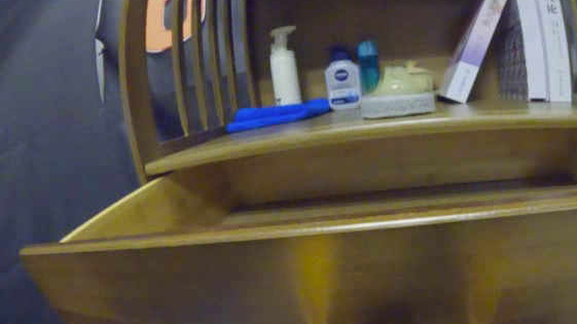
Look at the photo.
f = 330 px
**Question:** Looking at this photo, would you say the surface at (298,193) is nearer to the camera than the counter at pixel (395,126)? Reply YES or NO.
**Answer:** NO

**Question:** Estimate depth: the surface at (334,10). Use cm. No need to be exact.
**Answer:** about 60 centimetres

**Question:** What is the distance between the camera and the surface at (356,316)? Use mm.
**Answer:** about 121 millimetres

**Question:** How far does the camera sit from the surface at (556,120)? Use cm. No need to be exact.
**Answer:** about 21 centimetres

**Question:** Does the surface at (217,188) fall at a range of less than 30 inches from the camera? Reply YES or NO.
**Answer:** YES

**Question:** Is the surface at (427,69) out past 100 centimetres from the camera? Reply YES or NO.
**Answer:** NO

